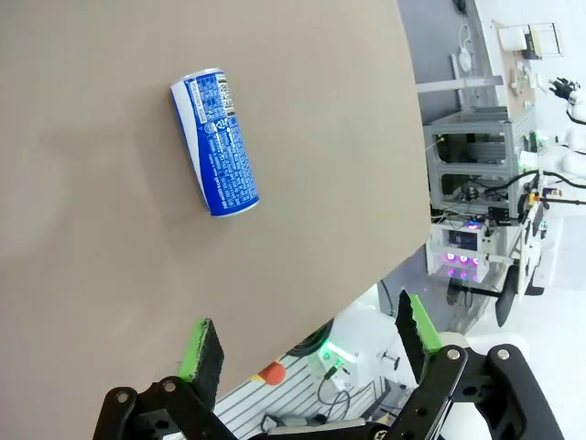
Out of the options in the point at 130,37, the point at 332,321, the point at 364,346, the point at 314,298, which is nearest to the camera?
the point at 130,37

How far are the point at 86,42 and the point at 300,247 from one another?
361 millimetres

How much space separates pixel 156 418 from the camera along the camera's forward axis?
89 mm

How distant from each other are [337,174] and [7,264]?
0.44 metres

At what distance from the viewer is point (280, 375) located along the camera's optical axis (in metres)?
0.50

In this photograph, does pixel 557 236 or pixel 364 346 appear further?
pixel 557 236

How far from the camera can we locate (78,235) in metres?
0.26

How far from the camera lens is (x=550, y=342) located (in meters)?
2.18

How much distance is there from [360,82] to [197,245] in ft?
1.27

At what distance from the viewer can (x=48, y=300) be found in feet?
0.78

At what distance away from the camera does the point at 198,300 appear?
0.35m

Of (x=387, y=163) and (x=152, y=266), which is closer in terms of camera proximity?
(x=152, y=266)

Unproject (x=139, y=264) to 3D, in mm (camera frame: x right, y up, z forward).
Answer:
(-151, -39, 301)

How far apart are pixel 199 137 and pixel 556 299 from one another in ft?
11.85

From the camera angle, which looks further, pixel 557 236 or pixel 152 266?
pixel 557 236

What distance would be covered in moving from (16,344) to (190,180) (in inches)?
9.64

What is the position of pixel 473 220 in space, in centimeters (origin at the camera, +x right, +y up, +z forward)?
(125.3, 3.1, 209.0)

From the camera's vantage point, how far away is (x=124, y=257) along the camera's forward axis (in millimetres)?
289

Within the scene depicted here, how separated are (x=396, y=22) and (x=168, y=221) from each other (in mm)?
639

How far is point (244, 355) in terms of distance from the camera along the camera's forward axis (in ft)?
1.31

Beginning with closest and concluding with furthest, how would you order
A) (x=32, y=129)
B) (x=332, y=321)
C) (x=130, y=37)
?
(x=32, y=129), (x=130, y=37), (x=332, y=321)

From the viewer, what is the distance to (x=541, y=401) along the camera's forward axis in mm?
69

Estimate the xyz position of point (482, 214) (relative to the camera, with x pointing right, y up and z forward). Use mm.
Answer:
(1281, 68, 2020)
